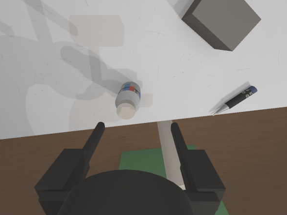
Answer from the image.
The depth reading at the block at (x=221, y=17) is 18.0 cm.
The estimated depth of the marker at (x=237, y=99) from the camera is 28.5 cm.
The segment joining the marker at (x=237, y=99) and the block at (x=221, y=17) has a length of 17.9 cm.
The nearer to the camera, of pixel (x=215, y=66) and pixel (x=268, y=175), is pixel (x=215, y=66).
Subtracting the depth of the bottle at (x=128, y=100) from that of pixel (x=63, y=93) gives 8.0 cm.
